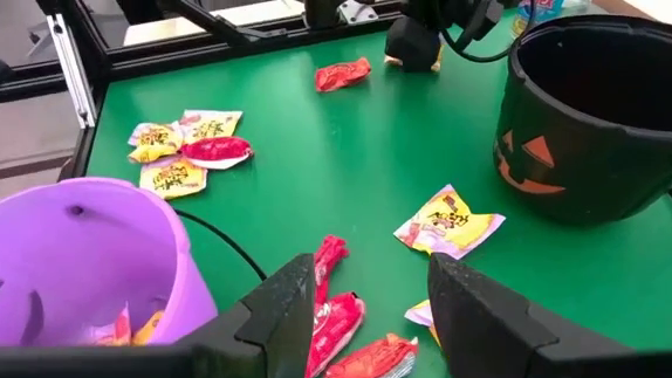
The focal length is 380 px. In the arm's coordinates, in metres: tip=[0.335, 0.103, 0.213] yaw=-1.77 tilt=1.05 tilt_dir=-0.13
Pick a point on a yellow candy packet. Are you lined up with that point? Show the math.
Yellow candy packet: pixel (445, 229)
Spot straight below the gripper: below the picture
Error right in the picture ~ 0.069 m
Error up in the picture ~ 0.156 m
Picture right, in the arm's axes = (cos(yaw), sin(yaw)) = (cos(-1.77), sin(-1.77)) = (-0.198, -0.980)
Picture up, in the arm's axes = (-sin(yaw), cos(yaw)) = (0.980, -0.198)
Move = error right * picture right + error up * picture up = 0.069 * (-0.198, -0.980) + 0.156 * (0.980, -0.198) = (0.139, -0.099) m
Target = tip + move = (0.335, 0.103) + (0.139, -0.099) = (0.474, 0.004) m
Distance to move = sqrt(0.139**2 + (-0.099)**2) = 0.171 m
Lined up (within 0.02 m)? 0.171 >= 0.02, so no
